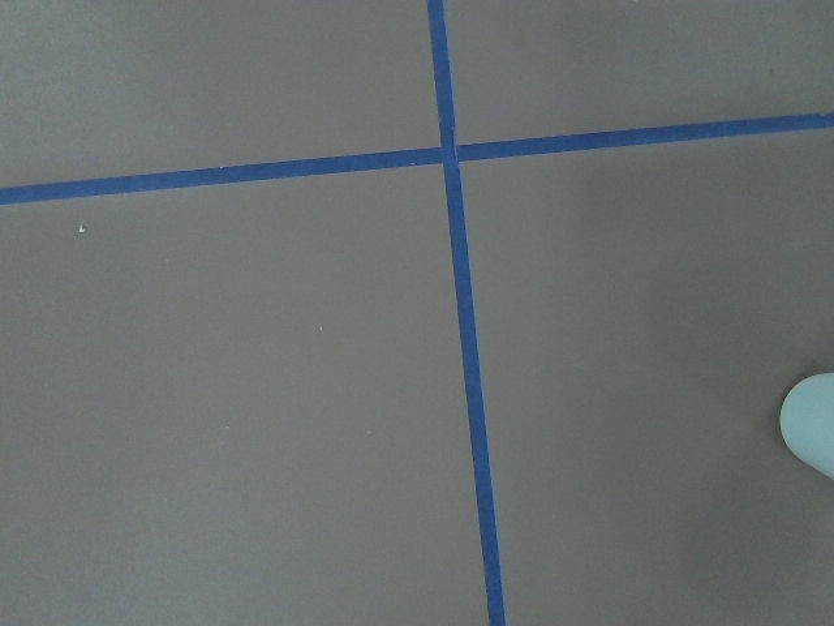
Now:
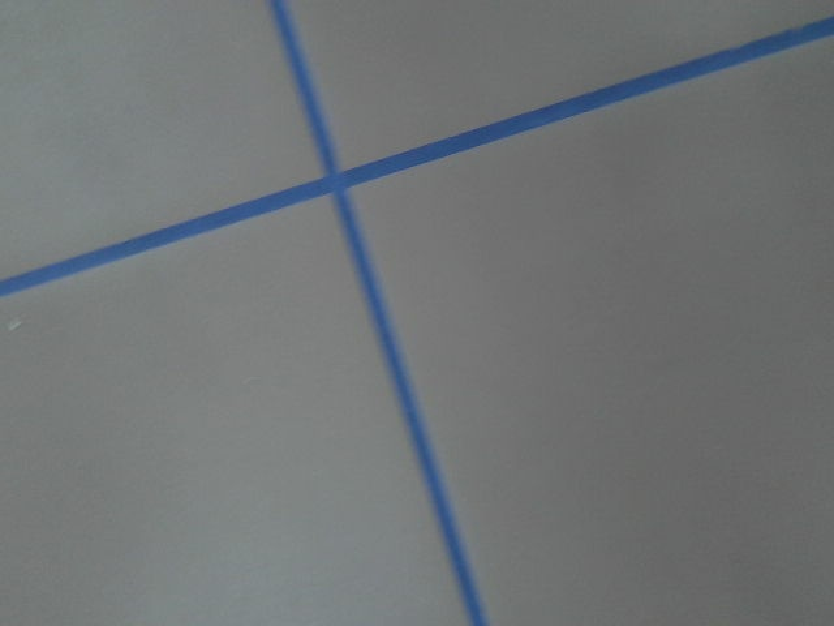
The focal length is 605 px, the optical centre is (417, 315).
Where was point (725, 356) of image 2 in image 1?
[743, 385]
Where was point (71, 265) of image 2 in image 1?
[128, 189]
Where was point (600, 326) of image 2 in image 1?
[640, 340]
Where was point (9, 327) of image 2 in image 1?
[44, 241]
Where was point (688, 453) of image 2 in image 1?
[699, 468]
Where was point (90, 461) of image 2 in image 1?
[107, 394]
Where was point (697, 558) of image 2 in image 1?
[692, 567]
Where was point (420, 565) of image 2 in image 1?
[434, 544]
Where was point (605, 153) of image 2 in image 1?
[669, 184]
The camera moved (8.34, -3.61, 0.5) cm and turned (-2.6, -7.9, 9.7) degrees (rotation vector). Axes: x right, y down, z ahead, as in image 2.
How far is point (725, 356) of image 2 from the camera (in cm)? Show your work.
Match in image 1: (743, 385)
Lens distortion: small
Without the rotation = (743, 385) rotated by (2.6, 7.9, -9.7) degrees = (865, 294)
Disparity in x = 865 - 725 = 140 px
Pixels from centre = 865 - 417 = 448 px
Depth = (focal length * move right - pixels from centre * move ahead) / disparity = (605 * 8.34 - 448 * 0.5) / 140 = (5045.7 - 224) / 140 = 4821.7 / 140 = 34.4 cm
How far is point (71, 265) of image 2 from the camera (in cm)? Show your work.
Match in image 1: (128, 189)
Lens distortion: small
Without the rotation = (128, 189) rotated by (2.6, 7.9, -9.7) degrees = (204, 210)
Disparity in x = 204 - 71 = 133 px
Pixels from centre = 204 - 417 = -213 px
Depth = (focal length * move right - pixels from centre * move ahead) / disparity = (605 * 8.34 - (-213) * 0.5) / 133 = (5045.7 - (-106.5)) / 133 = 5152.2 / 133 = 38.7 cm
